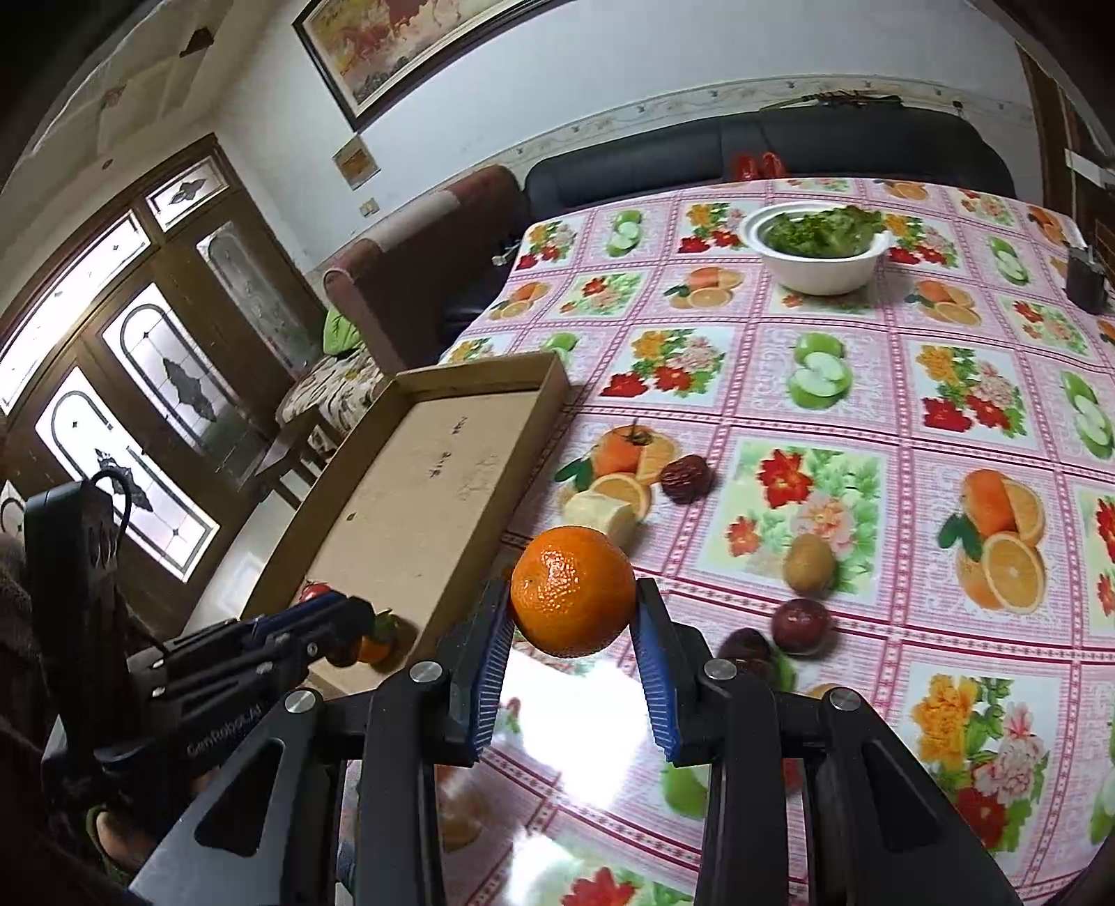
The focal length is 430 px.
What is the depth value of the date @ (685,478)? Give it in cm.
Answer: 23.8 cm.
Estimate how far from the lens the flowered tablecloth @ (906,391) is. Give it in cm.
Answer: 22.3 cm.
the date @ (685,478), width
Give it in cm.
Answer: 3.2 cm.
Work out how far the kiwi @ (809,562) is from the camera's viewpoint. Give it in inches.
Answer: 6.7 in.
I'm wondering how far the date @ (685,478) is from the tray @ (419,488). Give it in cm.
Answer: 21.7 cm.
